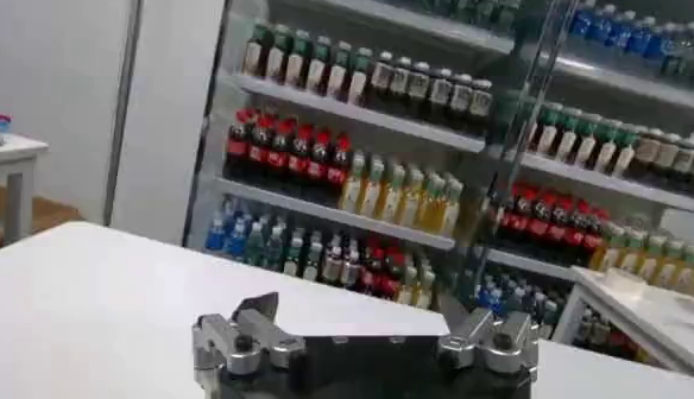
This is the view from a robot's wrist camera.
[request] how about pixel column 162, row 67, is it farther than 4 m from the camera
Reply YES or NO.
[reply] NO
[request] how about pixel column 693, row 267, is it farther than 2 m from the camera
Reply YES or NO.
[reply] NO
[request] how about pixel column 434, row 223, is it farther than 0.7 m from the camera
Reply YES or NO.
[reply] YES
